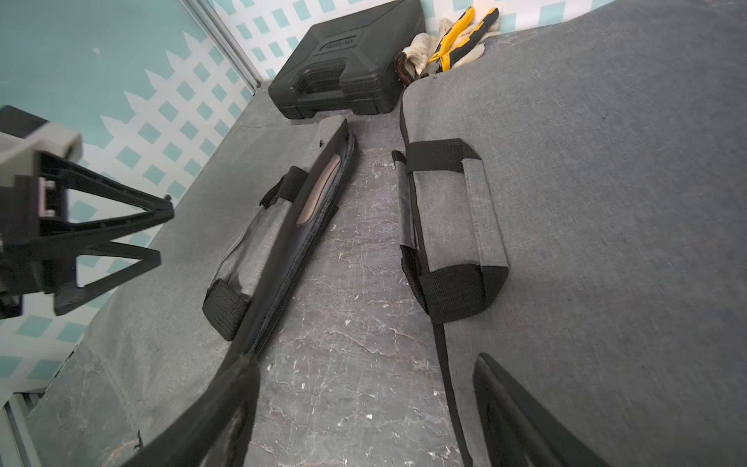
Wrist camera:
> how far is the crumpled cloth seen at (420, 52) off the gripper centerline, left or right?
It's 2.8 inches to the right.
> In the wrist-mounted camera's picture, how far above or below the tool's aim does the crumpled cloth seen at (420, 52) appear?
5.3 inches up in the wrist view.
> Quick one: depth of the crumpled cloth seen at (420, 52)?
Depth: 15.0 inches.
